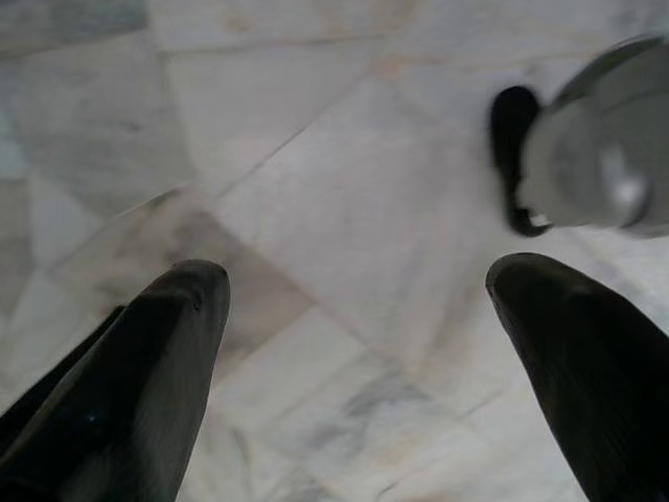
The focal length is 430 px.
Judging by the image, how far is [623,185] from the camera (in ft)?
0.67

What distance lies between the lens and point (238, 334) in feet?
2.38

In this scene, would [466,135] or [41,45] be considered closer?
[466,135]

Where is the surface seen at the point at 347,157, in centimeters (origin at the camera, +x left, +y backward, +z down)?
(-1.1, -61.3, -13.6)

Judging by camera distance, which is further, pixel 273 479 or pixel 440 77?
pixel 273 479

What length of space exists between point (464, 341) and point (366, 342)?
0.15 metres

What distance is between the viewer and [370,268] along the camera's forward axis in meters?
0.65

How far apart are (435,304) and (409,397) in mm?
167

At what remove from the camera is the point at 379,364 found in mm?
685

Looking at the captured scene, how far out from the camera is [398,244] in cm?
63.1

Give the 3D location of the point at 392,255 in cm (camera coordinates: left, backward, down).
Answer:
(-7.9, -63.6, 0.6)

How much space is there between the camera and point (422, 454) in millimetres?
715

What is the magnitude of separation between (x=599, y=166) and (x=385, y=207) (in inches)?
16.24

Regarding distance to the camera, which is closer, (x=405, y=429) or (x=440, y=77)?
(x=440, y=77)

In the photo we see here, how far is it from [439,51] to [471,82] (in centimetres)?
5.8

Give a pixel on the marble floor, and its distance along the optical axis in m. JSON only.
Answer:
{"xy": [344, 188], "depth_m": 0.625}

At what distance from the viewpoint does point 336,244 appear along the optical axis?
649mm

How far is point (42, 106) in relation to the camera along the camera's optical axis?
81.0 cm
